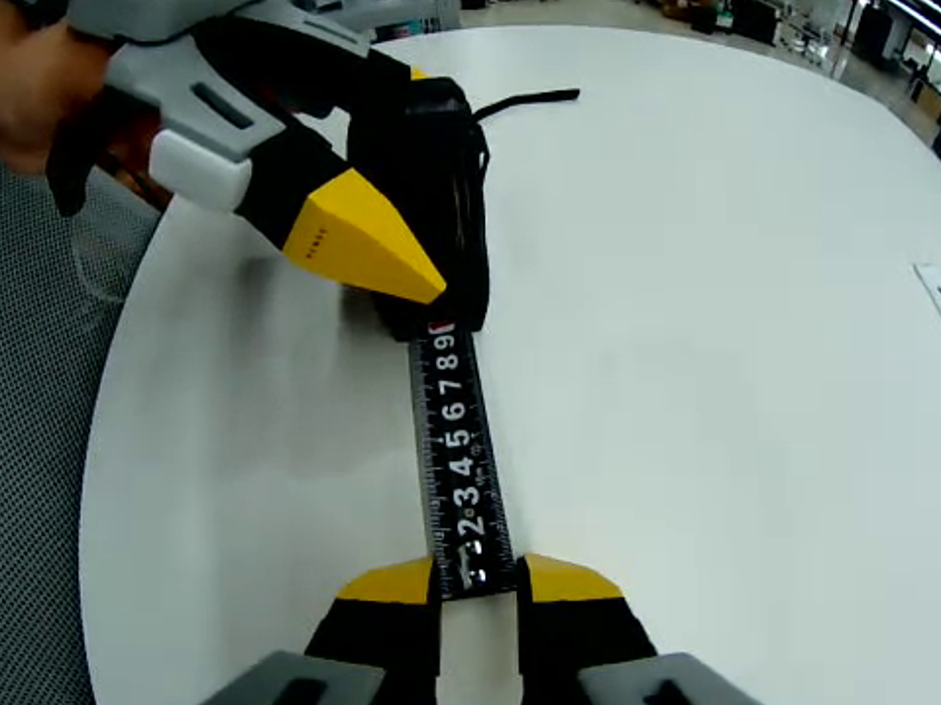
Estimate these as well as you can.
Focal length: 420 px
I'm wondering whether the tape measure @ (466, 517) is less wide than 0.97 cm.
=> Nope.
